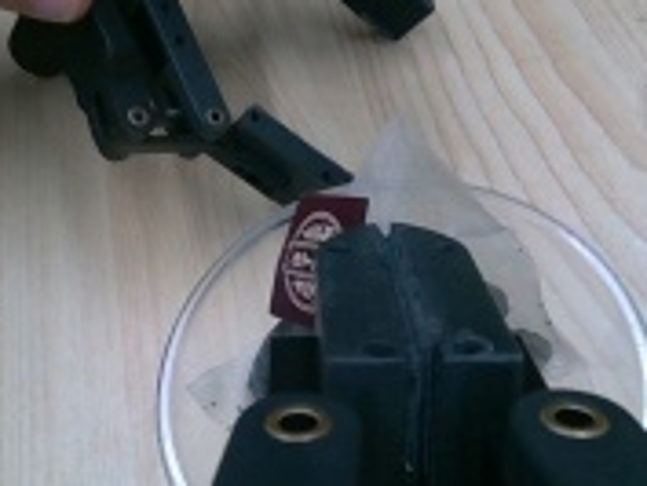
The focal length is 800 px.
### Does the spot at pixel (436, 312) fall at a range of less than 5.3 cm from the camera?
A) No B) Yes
A

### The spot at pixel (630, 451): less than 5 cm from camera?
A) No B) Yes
A

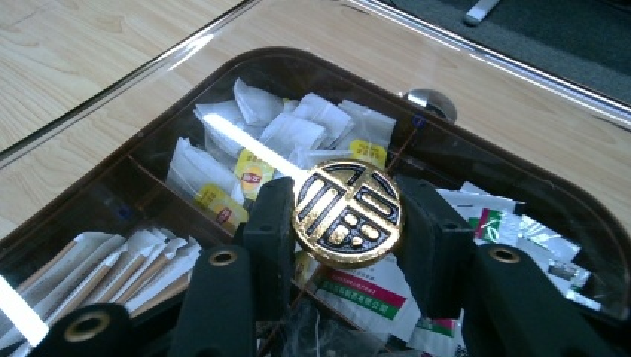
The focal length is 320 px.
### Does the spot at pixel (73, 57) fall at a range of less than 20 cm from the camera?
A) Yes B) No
B

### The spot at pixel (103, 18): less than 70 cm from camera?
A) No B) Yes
B

